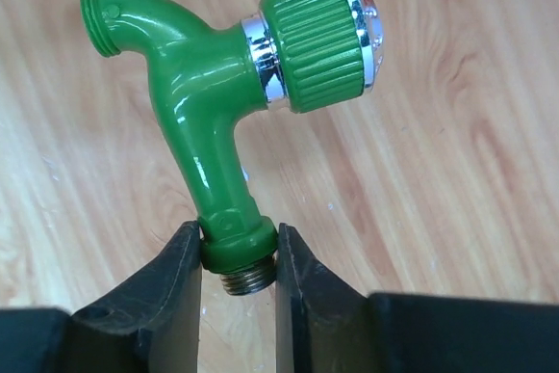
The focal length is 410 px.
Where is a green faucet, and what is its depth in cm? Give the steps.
Location: (296, 58)
Opposite edges: (168, 143), (382, 36)
Apparent size = √((382 − 168)² + (143 − 36)²) = 239 px
Physical size ≈ 6.8 cm
Depth = focal length × physical size / apparent size = 410 × 6.8 / 239 = 11.7 cm
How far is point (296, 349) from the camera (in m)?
0.067
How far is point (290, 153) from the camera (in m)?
0.235
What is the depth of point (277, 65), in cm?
11.6
